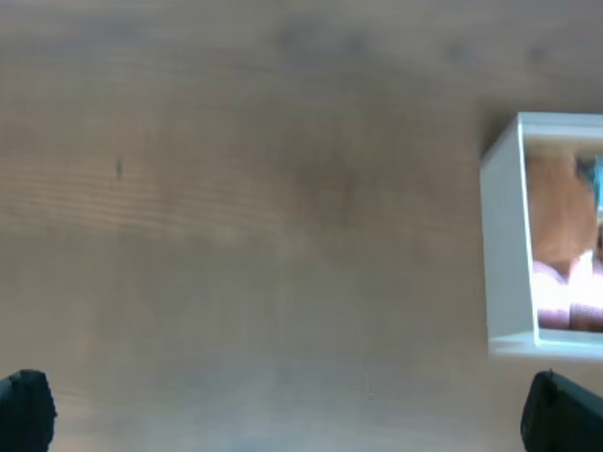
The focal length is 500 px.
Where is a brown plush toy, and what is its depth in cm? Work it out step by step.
Pixel: (559, 192)
Edge pixels: (557, 155), (566, 269)
Apparent size = √((566 - 557)² + (269 - 155)²) = 114 px
True size ≈ 10.3 cm
Distance = focal length · true size / apparent size = 500 · 10.3 / 114 = 45.2 cm
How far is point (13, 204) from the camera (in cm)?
53.5
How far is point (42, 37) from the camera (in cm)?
59.9
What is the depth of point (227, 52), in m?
0.579
